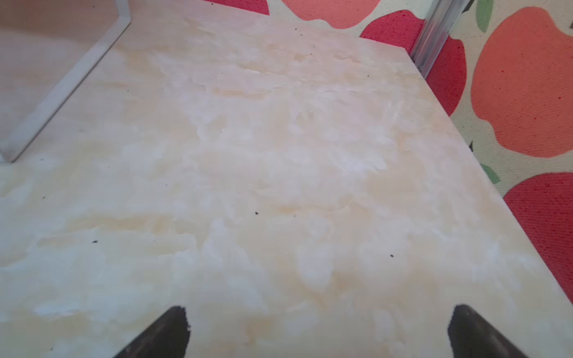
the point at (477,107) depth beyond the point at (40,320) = 21.6 cm
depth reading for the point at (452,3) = 39.1 cm
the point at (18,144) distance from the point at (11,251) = 7.3 cm
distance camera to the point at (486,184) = 25.4 cm
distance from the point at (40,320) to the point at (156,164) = 9.6 cm
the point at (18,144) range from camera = 19.4 cm
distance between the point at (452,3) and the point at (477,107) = 16.9 cm
